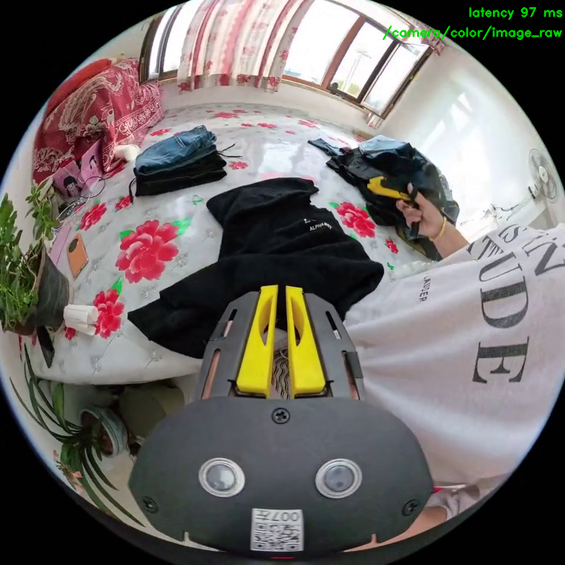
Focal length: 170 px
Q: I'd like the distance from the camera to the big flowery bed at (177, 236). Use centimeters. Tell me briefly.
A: Somewhere near 47.7 centimetres.
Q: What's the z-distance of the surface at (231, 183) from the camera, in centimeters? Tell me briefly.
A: The camera is 63.5 centimetres from the surface at (231, 183).
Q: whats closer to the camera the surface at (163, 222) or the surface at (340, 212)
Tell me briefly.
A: The surface at (163, 222) is closest.
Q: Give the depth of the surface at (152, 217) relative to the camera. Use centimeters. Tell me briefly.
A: Roughly 47.2 centimetres.
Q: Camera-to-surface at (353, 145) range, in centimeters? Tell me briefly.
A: The depth is 143.0 centimetres.
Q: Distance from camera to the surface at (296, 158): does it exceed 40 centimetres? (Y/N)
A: Y
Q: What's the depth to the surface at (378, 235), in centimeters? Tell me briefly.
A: Around 76.7 centimetres.
